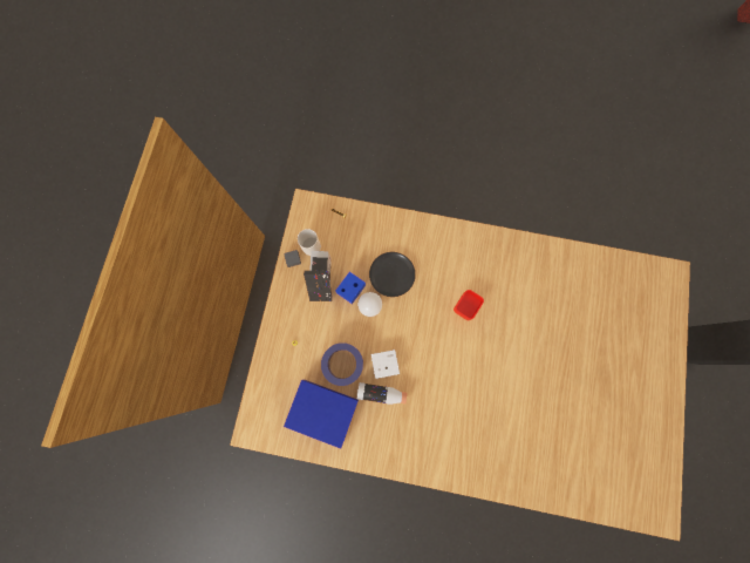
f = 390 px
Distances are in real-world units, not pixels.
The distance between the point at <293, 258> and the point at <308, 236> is 8 centimeters.
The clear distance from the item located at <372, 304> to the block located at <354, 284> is 1 centimeter.
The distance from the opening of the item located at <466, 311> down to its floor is 3 centimeters.
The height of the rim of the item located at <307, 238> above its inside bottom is 7 centimeters.
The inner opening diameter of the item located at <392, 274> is 13 centimeters.
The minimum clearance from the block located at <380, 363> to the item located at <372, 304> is 10 centimeters.
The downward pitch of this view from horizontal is 78°.
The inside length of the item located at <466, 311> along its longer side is 7 centimeters.
